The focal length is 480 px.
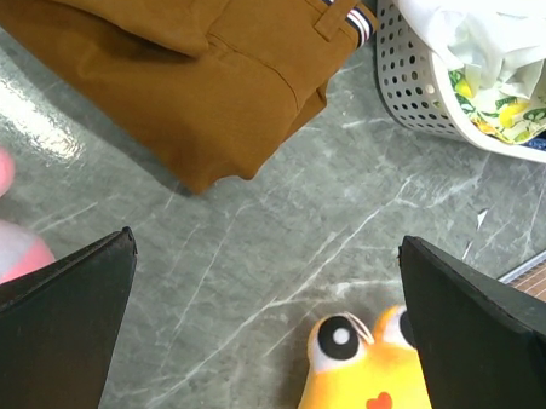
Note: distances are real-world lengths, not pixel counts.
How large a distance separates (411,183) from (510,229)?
0.527 ft

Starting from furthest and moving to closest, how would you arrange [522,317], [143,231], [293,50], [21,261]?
[143,231] → [293,50] → [21,261] → [522,317]

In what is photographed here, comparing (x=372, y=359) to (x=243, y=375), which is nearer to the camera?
(x=372, y=359)

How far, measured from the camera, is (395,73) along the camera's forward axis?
14.19 inches

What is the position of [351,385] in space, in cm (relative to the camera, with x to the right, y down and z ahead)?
(5.0, 11.3, 29.9)

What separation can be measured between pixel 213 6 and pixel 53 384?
0.218m

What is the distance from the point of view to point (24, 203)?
26.4 cm

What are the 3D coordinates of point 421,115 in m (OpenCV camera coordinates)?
(0.115, -0.069, 0.362)

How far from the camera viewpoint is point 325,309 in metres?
0.374

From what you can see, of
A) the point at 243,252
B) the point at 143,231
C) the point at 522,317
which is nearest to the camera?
the point at 522,317

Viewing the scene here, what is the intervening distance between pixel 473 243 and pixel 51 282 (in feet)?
1.448

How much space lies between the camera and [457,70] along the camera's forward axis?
1.088 ft

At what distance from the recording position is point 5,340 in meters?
0.084

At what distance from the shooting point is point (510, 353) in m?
0.076

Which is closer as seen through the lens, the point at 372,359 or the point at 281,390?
the point at 372,359

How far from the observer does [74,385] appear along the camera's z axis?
11.1 centimetres

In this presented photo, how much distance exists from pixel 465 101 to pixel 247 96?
0.175 metres

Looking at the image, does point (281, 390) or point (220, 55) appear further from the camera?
point (281, 390)

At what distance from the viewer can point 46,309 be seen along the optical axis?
9.8 cm

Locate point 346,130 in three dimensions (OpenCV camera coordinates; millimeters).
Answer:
(60, -60, 378)

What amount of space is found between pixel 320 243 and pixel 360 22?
164 mm

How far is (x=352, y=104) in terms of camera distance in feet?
1.251

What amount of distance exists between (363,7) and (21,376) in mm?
300
